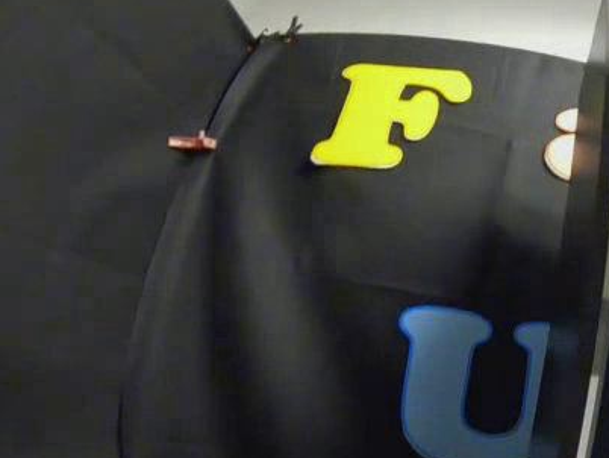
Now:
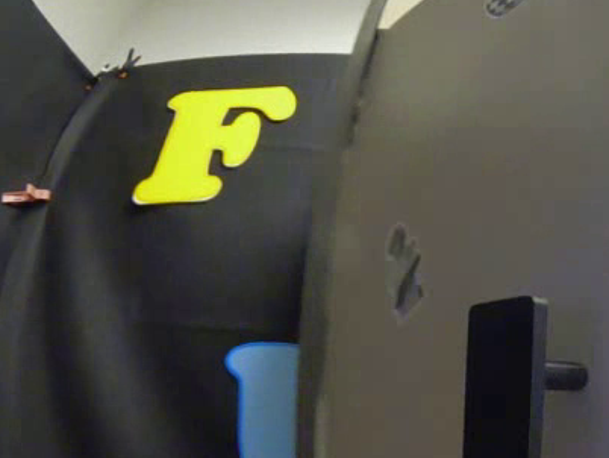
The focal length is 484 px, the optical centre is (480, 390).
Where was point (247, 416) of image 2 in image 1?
[414, 377]
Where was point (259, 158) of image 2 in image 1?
[438, 136]
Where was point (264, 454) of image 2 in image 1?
[427, 415]
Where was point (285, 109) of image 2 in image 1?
[462, 93]
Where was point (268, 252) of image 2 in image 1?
[445, 225]
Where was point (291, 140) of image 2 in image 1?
[469, 122]
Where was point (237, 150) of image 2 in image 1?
[416, 125]
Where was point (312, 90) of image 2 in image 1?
[485, 77]
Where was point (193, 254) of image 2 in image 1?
[365, 218]
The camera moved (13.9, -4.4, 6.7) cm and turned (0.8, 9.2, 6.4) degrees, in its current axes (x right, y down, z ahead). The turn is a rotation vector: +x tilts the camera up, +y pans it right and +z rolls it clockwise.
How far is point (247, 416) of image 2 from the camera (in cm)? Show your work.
In image 1: (414, 377)
Lens distortion: too large to triangulate
Depth by eye ≈ 73.0 cm
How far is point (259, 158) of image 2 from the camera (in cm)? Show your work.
In image 1: (438, 136)
Lens distortion: too large to triangulate
Depth by eye ≈ 75.5 cm
